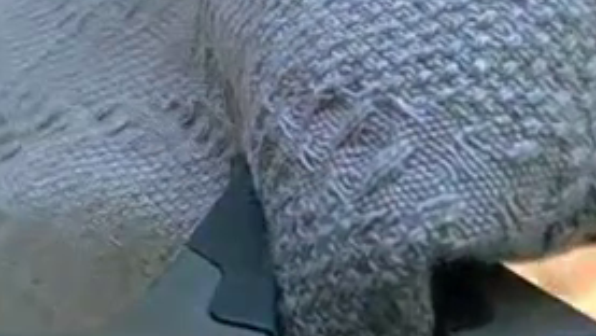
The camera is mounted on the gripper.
measured depth of the point at (356,190): 6.9 cm
the point at (289,274) distance from viewpoint: 7.0 cm
the point at (338,294) depth from viewpoint: 6.7 cm
distance the point at (338,294) to the point at (392,278): 0.5 cm
lens-to-point at (433,253) distance: 6.8 cm
camera range to the point at (392,278): 6.9 cm
camera-to-point at (289,276) distance: 7.0 cm
lens-to-point at (478,285) distance: 6.9 cm
